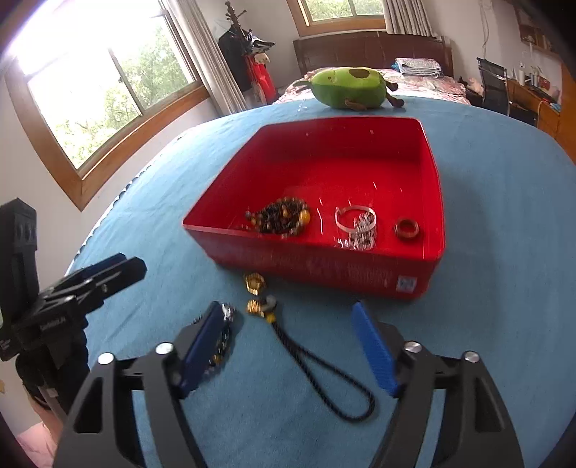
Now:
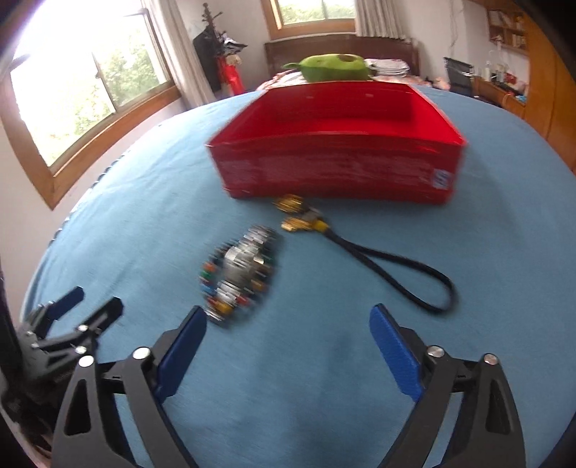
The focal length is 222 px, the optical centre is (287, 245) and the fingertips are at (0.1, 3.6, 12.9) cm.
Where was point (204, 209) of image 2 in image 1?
[191, 270]
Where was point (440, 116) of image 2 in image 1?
[437, 185]
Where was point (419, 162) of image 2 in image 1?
[379, 270]
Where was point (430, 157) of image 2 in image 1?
[393, 267]
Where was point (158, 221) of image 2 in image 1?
[157, 274]
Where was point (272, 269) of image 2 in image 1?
[228, 345]
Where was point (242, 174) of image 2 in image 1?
[217, 251]
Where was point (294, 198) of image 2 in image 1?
[258, 281]
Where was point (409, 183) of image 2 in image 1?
[370, 284]
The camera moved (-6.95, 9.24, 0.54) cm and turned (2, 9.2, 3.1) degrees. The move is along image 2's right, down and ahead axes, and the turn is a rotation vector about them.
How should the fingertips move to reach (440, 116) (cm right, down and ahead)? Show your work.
Same point in image 1: (437, 185)
Lens distortion: too large to triangulate
Depth by eye ≈ 16.6 cm
Right of the camera ≈ 16.6 cm
Down from the camera ≈ -13.9 cm
From the fingertips = (right, down, depth) − fingertips = (16.6, -13.9, 16.6) − (0.1, 3.6, 12.9) = (16.5, -17.5, 3.7) cm
Is that point where the fingertips would close? no
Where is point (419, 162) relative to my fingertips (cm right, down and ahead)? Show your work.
Same point in image 1: (379, 270)
Lens distortion: too large to triangulate
Depth by eye ≈ 15.7 cm
Right of the camera ≈ 11.4 cm
Down from the camera ≈ -7.2 cm
From the fingertips = (right, down, depth) − fingertips = (11.4, -7.2, 15.7) − (0.1, 3.6, 12.9) = (11.3, -10.8, 2.8) cm
Is that point where the fingertips would close? no
